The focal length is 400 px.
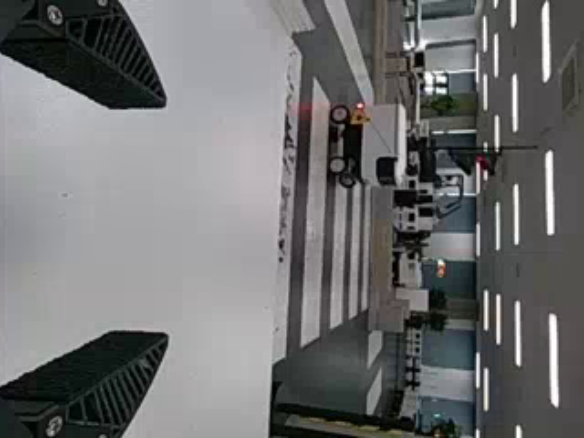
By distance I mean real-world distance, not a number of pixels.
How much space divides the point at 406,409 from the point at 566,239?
23.174 ft

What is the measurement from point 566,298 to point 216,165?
5.90 m

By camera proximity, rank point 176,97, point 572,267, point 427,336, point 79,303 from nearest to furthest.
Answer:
point 79,303
point 176,97
point 572,267
point 427,336

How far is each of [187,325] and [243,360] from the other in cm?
14.6

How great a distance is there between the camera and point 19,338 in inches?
9.66

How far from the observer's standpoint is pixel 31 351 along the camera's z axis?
0.829 ft

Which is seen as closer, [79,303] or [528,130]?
[79,303]

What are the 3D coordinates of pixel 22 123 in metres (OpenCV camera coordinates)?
(-0.162, -0.058, 0.246)

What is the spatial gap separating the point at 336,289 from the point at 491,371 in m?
7.98

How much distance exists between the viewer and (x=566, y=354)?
4922 mm

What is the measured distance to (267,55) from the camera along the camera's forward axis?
23.02 inches

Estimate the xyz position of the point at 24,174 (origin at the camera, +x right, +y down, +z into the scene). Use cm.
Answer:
(-16.2, -2.7, 24.7)

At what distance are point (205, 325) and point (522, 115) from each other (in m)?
8.50

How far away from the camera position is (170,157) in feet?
1.24

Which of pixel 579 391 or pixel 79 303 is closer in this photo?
pixel 79 303

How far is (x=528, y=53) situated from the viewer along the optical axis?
697.3 centimetres

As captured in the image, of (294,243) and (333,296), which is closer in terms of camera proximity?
(294,243)

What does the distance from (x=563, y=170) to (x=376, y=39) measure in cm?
359.0

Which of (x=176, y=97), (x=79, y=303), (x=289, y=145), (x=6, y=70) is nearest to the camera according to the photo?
(x=6, y=70)

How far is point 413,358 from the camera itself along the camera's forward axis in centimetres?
1255.4

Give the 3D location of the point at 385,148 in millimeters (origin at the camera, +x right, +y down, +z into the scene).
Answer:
(882, -658, 3664)

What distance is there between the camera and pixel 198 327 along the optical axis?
0.42 meters

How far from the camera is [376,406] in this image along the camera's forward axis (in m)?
7.50
